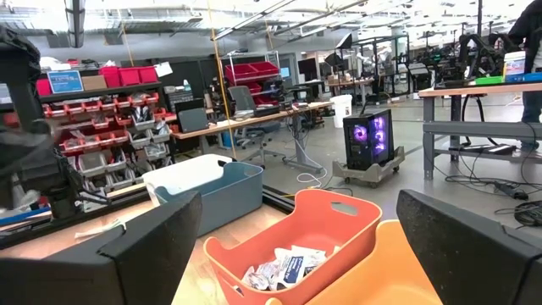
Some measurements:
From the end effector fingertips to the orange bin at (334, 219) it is 33 centimetres.
